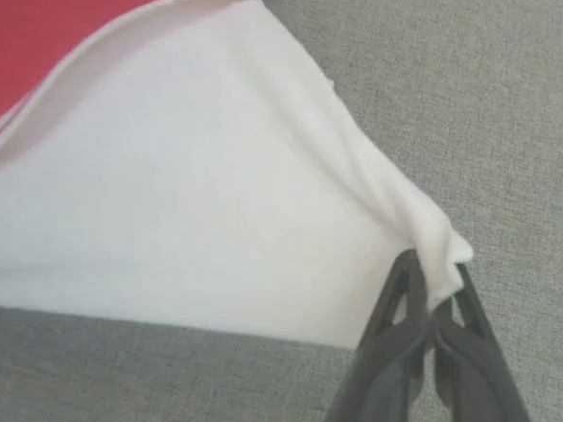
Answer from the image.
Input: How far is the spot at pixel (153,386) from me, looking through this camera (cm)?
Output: The camera is 18.3 centimeters from the spot at pixel (153,386).
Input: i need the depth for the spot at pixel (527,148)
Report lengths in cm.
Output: It's roughly 20.6 centimeters from the lens.
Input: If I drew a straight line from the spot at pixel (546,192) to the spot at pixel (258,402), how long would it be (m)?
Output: They're about 0.151 meters apart.
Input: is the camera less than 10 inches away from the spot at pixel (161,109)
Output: Yep.
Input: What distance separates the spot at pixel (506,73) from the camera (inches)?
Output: The spot at pixel (506,73) sits about 8.8 inches away.
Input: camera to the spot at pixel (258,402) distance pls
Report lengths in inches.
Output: 7.0 inches from the camera.
